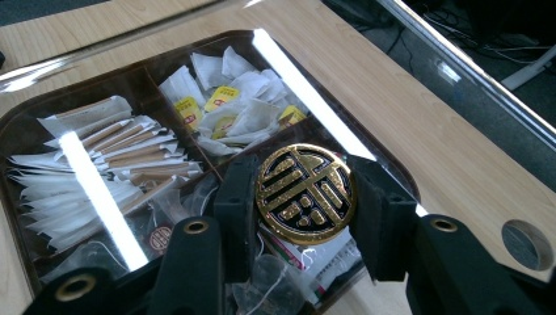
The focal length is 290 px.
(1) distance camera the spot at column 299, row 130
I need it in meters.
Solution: ~0.265m
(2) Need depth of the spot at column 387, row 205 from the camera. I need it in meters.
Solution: ~0.072m
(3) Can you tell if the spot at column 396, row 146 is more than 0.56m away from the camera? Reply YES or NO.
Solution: NO
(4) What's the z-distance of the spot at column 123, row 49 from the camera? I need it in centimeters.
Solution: ~35.1cm
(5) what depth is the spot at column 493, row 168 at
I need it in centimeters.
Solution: ~32.3cm
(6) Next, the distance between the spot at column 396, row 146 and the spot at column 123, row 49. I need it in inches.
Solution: ~13.7in
